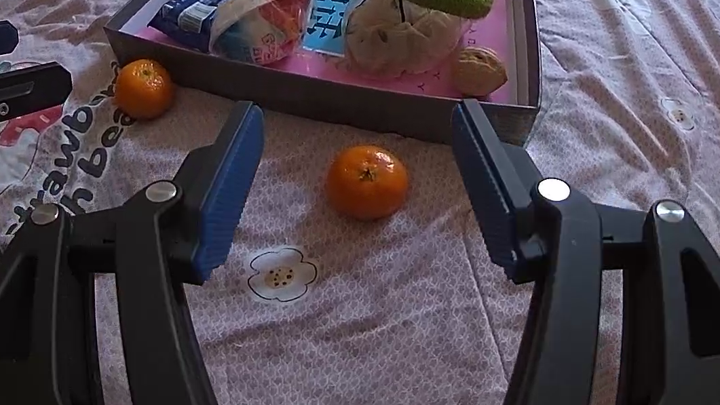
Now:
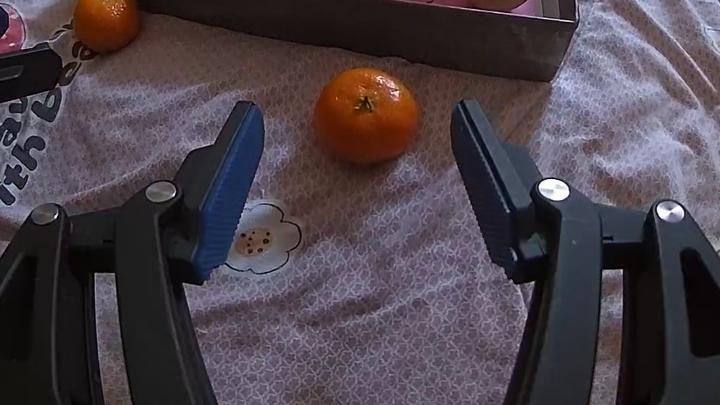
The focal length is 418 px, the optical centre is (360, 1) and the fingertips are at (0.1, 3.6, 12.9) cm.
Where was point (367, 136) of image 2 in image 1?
[368, 198]
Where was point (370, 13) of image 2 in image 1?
[370, 100]
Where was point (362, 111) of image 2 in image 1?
[365, 179]
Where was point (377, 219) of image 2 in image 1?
[375, 260]
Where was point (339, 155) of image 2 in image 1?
[346, 212]
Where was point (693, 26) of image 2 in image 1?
[652, 98]
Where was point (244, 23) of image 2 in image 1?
[266, 101]
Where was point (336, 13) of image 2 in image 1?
[343, 99]
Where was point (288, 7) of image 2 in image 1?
[303, 92]
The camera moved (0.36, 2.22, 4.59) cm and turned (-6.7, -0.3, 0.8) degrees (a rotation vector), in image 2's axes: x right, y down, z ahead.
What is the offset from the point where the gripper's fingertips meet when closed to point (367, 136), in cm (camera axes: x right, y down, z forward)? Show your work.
Match in image 1: (368, 198)
Lens distortion: too large to triangulate
Depth ≈ 14.2 cm
Right of the camera ≈ 0.3 cm
Down from the camera ≈ 4.8 cm
From the fingertips = (right, down, depth) − fingertips = (0.3, 4.8, 14.2) − (0.1, 3.6, 12.9) = (0.2, 1.2, 1.3) cm
If I closed now, would that point be between the fingertips? maybe
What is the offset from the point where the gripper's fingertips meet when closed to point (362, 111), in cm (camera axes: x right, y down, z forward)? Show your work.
Match in image 1: (365, 179)
Lens distortion: too large to triangulate
Depth ≈ 14.5 cm
Right of the camera = (x − centre x) × depth ÷ focal length = (362 − 360) × 14.5 ÷ 418 = 0.1 cm
Down from the camera = (y − centre y) × depth ÷ focal length = (111 − 1) × 14.5 ÷ 418 = 3.8 cm
From the fingertips = (right, down, depth) − fingertips = (0.1, 3.8, 14.5) − (0.1, 3.6, 12.9) = (0.0, 0.2, 1.6) cm
If I closed now, would that point be between the fingertips? maybe
